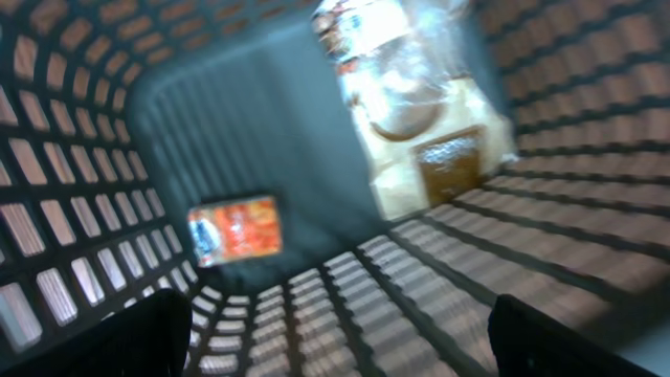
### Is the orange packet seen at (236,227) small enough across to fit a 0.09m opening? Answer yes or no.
Yes

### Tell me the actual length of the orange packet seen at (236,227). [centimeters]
My estimate is 7.6cm.

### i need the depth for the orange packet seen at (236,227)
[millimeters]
Looks like 302mm.

